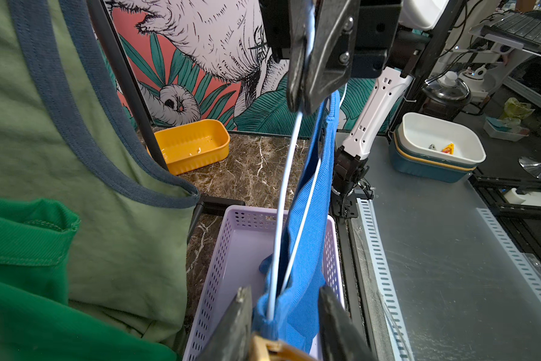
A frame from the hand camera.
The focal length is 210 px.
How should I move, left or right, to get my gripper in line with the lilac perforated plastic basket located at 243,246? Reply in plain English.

For alignment with the lilac perforated plastic basket located at 243,246, the direction of travel is left.

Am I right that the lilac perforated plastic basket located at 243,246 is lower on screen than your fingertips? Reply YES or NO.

NO.

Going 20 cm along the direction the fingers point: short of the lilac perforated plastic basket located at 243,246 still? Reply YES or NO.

YES

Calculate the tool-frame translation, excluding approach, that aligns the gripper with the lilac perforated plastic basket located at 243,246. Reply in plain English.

The sideways and vertical offset from the gripper's axis to the lilac perforated plastic basket located at 243,246 is 9.6 cm to the left and 28.5 cm down.

